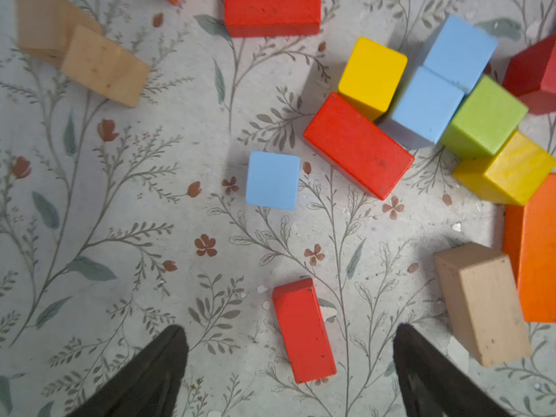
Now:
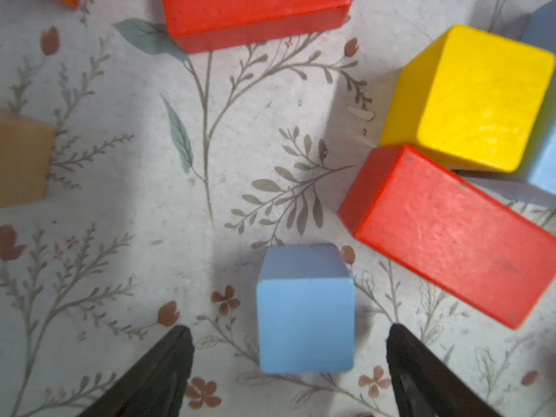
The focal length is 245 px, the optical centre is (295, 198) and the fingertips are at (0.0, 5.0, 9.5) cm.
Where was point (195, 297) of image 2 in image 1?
[212, 181]
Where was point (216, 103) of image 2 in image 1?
[242, 67]
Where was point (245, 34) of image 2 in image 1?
[264, 31]
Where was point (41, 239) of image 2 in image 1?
[128, 131]
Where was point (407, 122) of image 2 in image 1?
[337, 83]
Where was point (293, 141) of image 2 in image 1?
[283, 94]
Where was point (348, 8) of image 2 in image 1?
[319, 24]
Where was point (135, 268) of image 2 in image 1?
[180, 157]
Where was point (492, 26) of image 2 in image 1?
[401, 46]
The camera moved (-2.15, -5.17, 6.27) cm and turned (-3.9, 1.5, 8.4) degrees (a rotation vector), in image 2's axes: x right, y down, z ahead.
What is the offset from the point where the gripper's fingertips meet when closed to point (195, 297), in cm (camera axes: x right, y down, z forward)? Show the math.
Match in image 1: (212, 181)
Lens distortion: small
Corrected for the turn = (212, 181) rotated by (3.9, -1.5, -8.4) degrees = (201, 177)
Shift in y = 177 − 297 = -120 px
Pixels from centre = 177 − 198 = -21 px
Depth = (focal length × move down − pixels from centre × move ahead) / shift = (245 × (-5.17) − (-21) × 6.27) / (-120) = (-1266.65 − (-131.67)) / (-120) = -1134.98 / (-120) = 9.5 cm
Right of the camera ≈ -3.9 cm
Down from the camera ≈ 3.6 cm
From the fingertips = (right, down, depth) − fingertips = (-3.9, 3.6, 9.5) − (0.0, 5.0, 9.5) = (-3.9, -1.4, 0.0) cm
Would the fingertips close on that exact spot? maybe
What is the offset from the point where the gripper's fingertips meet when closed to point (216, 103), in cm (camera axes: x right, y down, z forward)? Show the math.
Match in image 1: (242, 67)
Lens distortion: small, but non-square pixels can throw off triangulation
Depth by eye ≈ 9.1 cm
Right of the camera ≈ -2.9 cm
Down from the camera ≈ -3.3 cm
From the fingertips = (right, down, depth) − fingertips = (-2.9, -3.3, 9.1) − (0.0, 5.0, 9.5) = (-2.9, -8.3, -0.4) cm
Would the fingertips close on that exact spot? no
